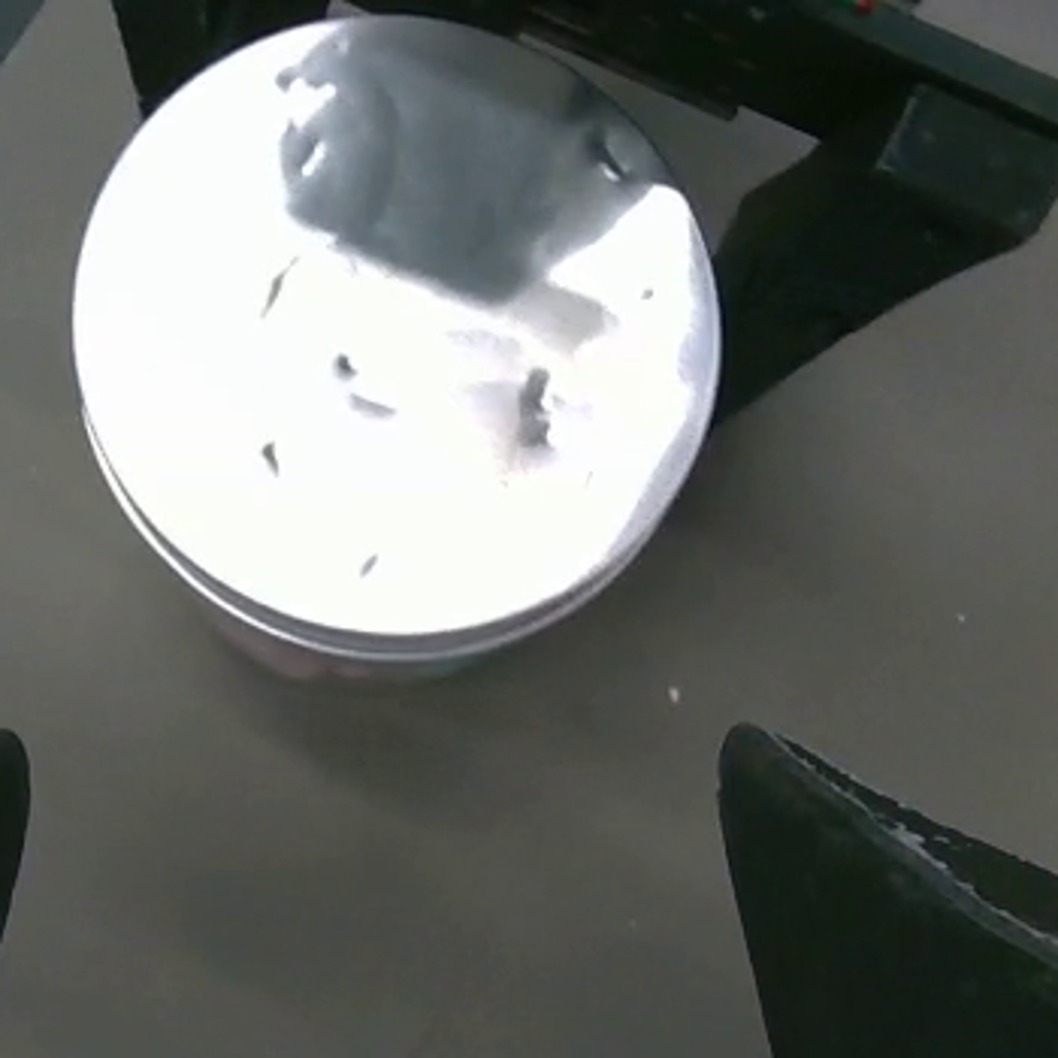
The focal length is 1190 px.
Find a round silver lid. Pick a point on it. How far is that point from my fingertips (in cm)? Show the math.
Where the fingertips would meet: at (368, 775), depth ~ 14.9 cm
Round silver lid: at (394, 315), depth ~ 15.4 cm
Forward = object depth - fingertip depth = 15.4 - 14.9 = 0.5 cm
Right of the fingertips ~ 0.3 cm
Down from the fingertips ~ -5.9 cm
Straight-line distance = sqrt(forward**2 + right**2 + down**2) = sqrt(0.5**2 + 0.3**2 + (-5.9)**2) = 5.9 cm
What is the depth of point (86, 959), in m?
0.232
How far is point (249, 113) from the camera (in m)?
0.161
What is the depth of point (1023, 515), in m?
0.258
